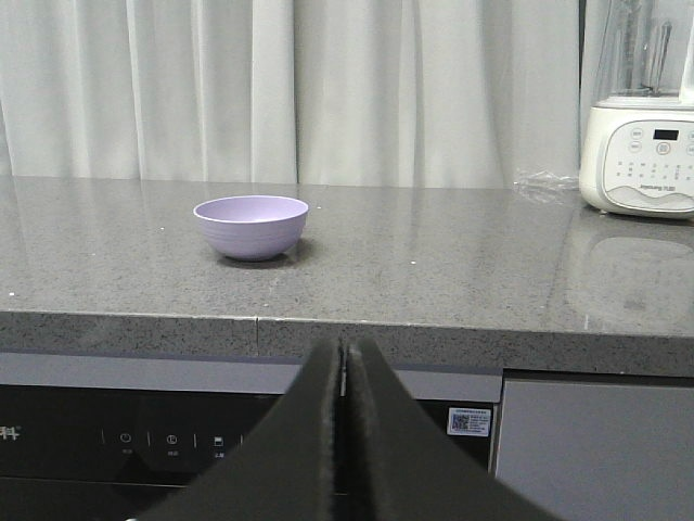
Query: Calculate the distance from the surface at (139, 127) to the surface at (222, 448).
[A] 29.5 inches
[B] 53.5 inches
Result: [A] 29.5 inches
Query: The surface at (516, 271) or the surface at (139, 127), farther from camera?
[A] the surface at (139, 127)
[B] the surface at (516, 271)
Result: [A] the surface at (139, 127)
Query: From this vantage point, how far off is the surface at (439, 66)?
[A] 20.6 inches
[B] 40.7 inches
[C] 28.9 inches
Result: [B] 40.7 inches
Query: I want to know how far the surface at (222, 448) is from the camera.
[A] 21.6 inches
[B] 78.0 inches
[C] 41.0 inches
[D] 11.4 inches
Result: [A] 21.6 inches
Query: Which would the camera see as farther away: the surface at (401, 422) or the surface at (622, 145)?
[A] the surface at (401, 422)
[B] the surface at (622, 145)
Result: [B] the surface at (622, 145)
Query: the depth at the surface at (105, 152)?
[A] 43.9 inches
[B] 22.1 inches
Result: [A] 43.9 inches
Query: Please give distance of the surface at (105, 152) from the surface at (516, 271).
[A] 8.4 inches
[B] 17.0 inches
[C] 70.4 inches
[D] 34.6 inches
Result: [D] 34.6 inches
